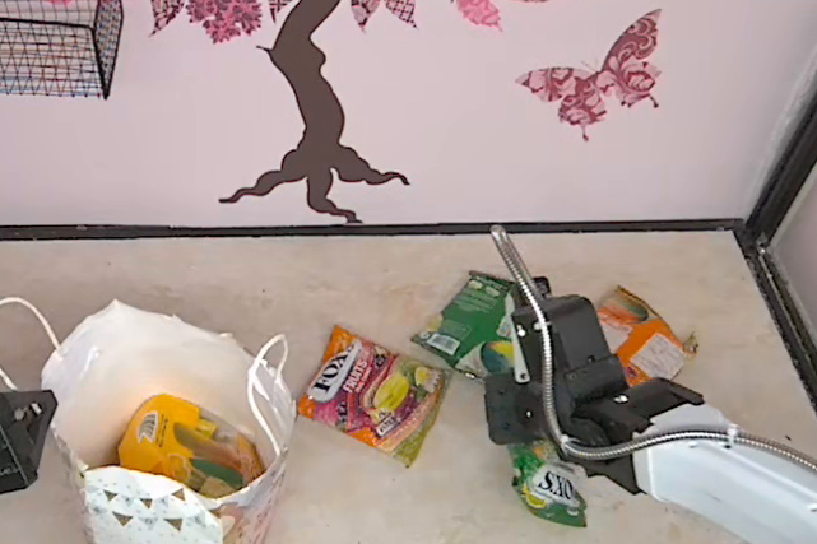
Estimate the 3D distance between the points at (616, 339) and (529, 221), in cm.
24.8
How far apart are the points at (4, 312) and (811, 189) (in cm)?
103.2
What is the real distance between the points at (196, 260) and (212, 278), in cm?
3.8
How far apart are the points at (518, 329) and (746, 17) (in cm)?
60.5
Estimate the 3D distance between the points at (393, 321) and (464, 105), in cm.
28.7
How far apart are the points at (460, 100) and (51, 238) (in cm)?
56.7
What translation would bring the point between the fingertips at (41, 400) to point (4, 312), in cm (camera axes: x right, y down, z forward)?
-1.4, -7.1, -5.2
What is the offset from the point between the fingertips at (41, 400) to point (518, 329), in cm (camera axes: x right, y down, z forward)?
38.5, -5.8, -0.3
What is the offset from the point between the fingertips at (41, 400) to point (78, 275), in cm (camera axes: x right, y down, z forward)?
-6.9, -12.1, 43.9
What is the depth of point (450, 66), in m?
1.105
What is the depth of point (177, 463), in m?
0.867
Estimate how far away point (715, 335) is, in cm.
111.2
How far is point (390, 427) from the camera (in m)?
1.014
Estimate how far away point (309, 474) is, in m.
1.010
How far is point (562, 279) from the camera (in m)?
1.199
